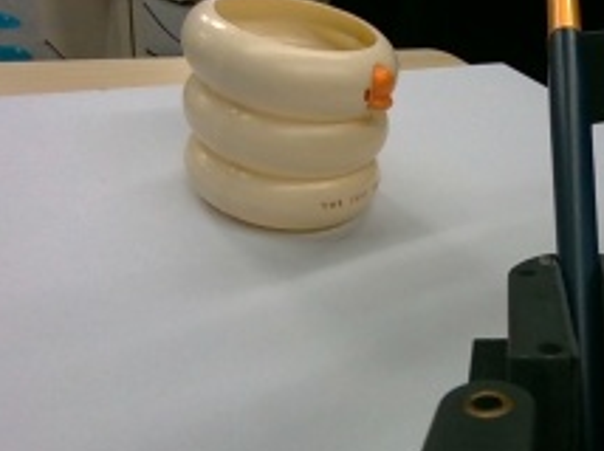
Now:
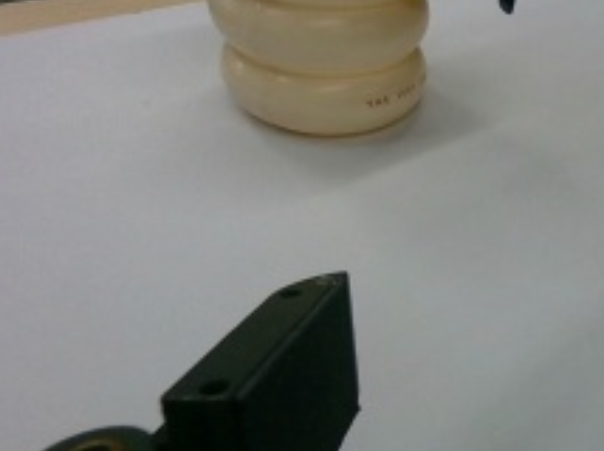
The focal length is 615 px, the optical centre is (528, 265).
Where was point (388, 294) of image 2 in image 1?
[322, 388]
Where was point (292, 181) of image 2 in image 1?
[240, 270]
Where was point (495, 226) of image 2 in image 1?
[429, 330]
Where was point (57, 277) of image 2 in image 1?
out of view
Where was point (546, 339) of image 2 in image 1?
hidden
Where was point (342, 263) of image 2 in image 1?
[282, 355]
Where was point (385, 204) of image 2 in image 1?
[327, 300]
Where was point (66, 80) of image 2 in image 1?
[23, 149]
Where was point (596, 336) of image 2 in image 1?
hidden
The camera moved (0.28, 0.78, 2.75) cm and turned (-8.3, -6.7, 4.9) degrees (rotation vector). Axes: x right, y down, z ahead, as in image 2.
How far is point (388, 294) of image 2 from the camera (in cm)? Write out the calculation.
Match in image 1: (322, 388)
Lens distortion: small
Corrected for the turn = (322, 388) rotated by (8.3, 6.7, -4.9) degrees = (409, 308)
Shift in x = 409 - 388 = 21 px
Pixels from centre = 409 - 528 = -119 px
Depth = (focal length * move right - pixels from centre * move ahead) / shift = (615 * 0.28 - (-119) * 2.75) / 21 = (172.2 - (-327.25)) / 21 = 499.45 / 21 = 23.8 cm
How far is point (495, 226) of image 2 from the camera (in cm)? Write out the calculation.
Match in image 1: (429, 330)
Lens distortion: small
Corrected for the turn = (429, 330) rotated by (8.3, 6.7, -4.9) degrees = (504, 245)
Shift in y = 245 - 226 = 19 px
Pixels from centre = 245 - 265 = -20 px
Depth = (focal length * move down - pixels from centre * move ahead) / shift = (615 * 0.78 - (-20) * 2.75) / 19 = (479.7 - (-55)) / 19 = 534.7 / 19 = 28.1 cm
